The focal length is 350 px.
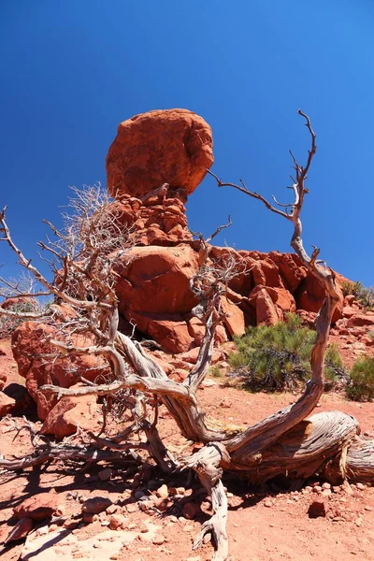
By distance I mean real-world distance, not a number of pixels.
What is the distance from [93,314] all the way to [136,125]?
2190 centimetres

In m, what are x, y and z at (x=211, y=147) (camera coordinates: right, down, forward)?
(1.72, -9.23, 24.33)

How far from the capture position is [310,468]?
13.5ft

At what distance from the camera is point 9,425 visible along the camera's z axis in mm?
7121

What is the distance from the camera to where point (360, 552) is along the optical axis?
115 inches

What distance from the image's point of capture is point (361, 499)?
3.72 meters

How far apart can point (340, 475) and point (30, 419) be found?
633 centimetres

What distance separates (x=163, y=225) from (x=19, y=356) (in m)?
12.1

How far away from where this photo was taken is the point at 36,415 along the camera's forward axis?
777cm

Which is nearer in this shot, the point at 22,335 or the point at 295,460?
the point at 295,460

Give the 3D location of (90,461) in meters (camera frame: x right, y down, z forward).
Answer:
(-1.33, 2.48, 4.82)

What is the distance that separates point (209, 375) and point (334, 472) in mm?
5991

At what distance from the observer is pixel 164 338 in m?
14.0

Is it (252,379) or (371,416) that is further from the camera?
(252,379)

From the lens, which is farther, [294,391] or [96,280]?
[294,391]

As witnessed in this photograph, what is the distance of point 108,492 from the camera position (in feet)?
13.9

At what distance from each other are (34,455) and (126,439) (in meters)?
1.33

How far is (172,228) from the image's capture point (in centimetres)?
1895

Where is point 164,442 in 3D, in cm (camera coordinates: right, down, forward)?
(-37, 262, 567)

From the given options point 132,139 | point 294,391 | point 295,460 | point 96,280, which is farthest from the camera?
point 132,139

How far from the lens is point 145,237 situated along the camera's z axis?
1744cm

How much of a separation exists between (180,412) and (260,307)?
40.2 ft

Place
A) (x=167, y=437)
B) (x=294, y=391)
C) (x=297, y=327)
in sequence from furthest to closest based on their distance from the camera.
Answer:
(x=297, y=327) → (x=294, y=391) → (x=167, y=437)
